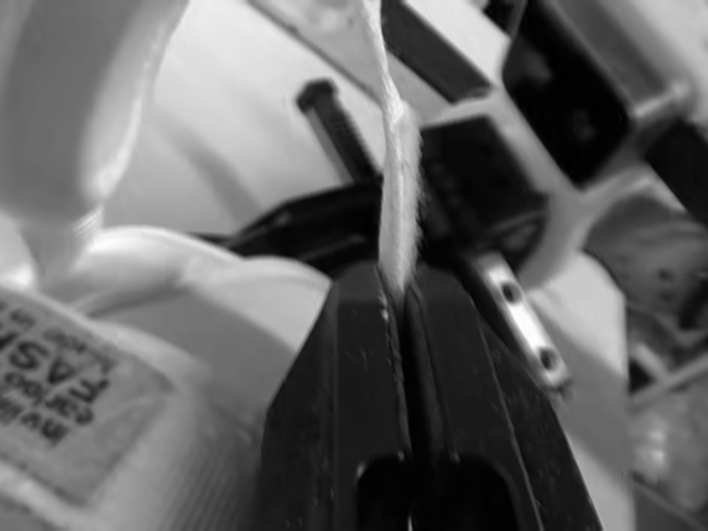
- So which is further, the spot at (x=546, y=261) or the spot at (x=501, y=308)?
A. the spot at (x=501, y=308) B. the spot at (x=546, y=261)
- B
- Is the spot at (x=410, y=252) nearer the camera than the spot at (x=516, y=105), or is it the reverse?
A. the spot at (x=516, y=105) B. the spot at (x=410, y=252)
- B
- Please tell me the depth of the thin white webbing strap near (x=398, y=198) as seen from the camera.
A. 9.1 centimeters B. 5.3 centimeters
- A
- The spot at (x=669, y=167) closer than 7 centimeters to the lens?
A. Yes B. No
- B
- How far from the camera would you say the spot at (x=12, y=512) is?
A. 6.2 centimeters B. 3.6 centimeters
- A
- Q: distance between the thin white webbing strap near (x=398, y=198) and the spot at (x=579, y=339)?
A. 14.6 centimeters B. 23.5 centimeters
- B
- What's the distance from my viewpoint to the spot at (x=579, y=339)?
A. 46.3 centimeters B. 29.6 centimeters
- B
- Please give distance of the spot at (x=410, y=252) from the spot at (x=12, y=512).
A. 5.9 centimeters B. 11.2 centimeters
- A
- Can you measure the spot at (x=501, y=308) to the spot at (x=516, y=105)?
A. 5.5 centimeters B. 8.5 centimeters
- A
